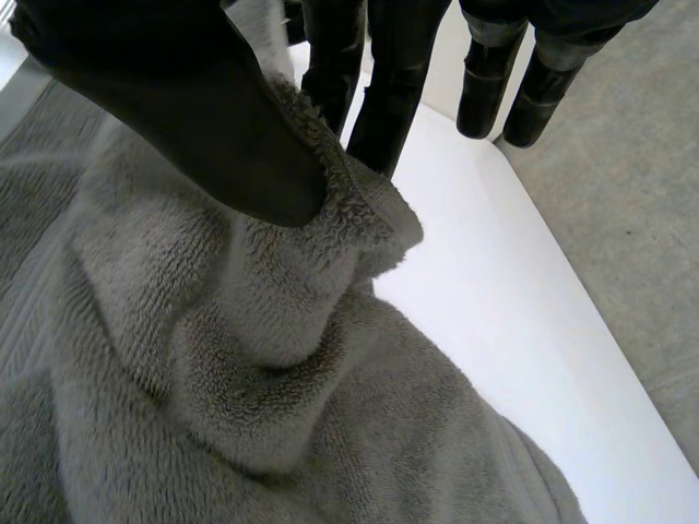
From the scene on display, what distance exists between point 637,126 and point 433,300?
533mm

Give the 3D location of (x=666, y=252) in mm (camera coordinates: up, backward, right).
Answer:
(8, -607, 457)

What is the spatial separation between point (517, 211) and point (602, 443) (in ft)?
1.30

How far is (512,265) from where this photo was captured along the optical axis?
22.93 inches

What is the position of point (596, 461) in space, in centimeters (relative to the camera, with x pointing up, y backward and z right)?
(-20.0, -42.0, 24.7)

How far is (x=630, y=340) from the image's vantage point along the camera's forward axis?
618 millimetres

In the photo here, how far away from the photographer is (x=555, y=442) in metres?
0.40

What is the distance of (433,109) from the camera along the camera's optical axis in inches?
33.08

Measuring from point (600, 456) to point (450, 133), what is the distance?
1.823 ft

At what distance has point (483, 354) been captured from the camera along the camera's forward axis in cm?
42.1

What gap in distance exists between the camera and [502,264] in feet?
1.86

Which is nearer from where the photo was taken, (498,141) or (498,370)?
(498,370)

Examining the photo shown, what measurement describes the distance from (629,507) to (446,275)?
278 mm

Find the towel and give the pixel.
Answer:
(351, 218)

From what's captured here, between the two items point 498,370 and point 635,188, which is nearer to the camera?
point 498,370

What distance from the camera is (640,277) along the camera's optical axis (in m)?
0.63

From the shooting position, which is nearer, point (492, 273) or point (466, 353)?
point (466, 353)

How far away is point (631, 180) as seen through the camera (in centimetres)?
67.5
